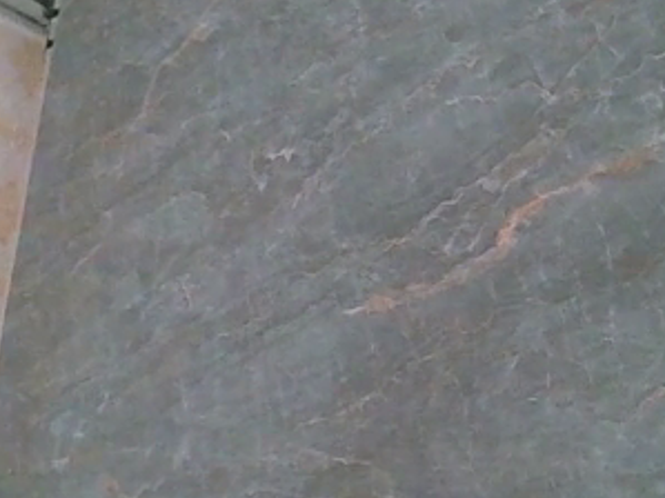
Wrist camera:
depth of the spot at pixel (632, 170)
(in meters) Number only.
0.389

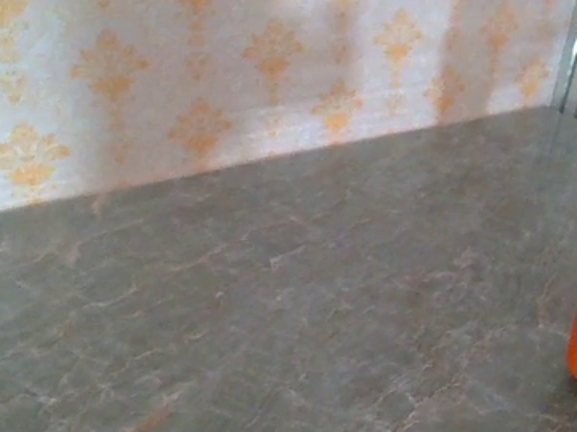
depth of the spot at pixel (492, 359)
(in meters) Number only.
0.361

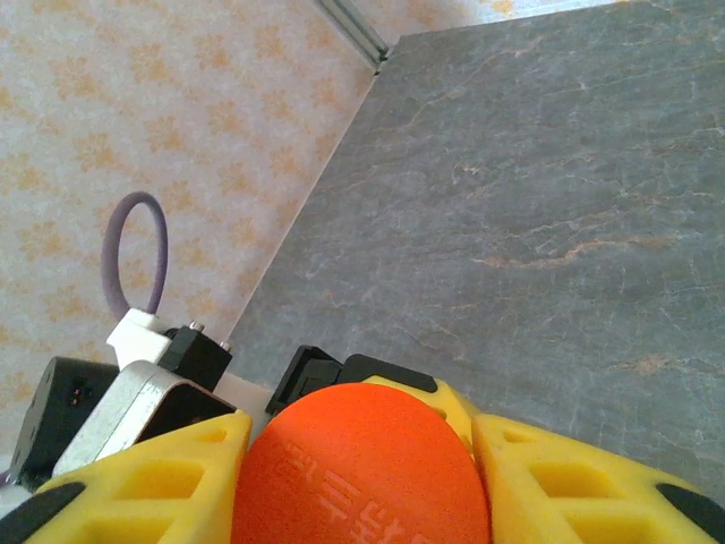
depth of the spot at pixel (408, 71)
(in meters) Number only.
0.682

